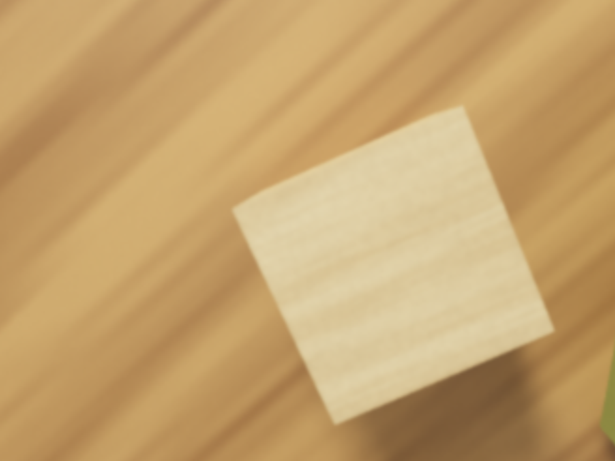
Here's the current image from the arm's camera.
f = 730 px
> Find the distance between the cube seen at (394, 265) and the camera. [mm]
67
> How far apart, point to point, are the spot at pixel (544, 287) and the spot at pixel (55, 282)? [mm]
61
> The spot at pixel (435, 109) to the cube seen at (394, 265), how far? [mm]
28
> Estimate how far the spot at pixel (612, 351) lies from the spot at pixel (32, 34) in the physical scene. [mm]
80
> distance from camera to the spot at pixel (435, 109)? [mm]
87
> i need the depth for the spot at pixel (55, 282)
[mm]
92
